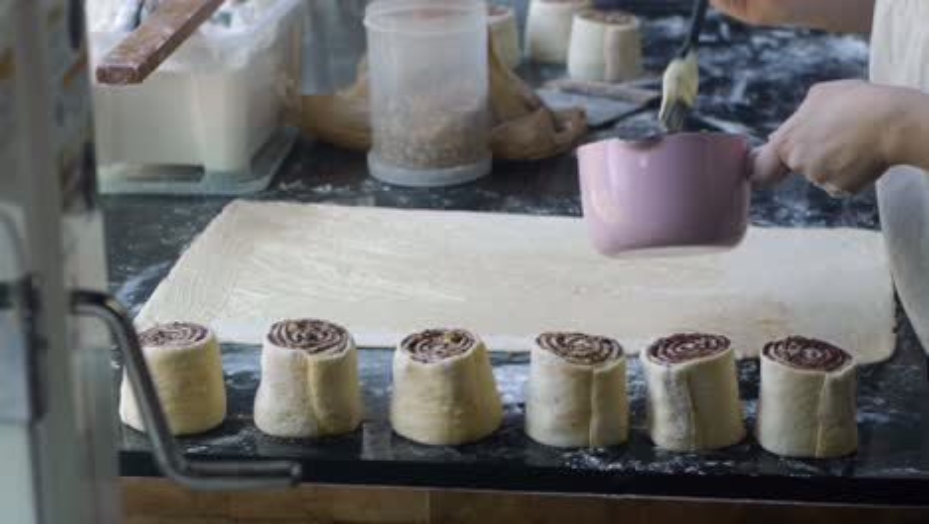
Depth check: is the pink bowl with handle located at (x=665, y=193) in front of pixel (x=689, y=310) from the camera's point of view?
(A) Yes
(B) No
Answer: (A)
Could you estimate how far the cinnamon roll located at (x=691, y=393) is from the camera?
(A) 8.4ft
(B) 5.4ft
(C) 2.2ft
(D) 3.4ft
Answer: (B)
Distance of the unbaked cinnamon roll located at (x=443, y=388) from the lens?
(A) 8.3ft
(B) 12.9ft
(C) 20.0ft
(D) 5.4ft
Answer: (D)
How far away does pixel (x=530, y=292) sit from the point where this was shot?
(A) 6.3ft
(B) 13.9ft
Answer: (A)
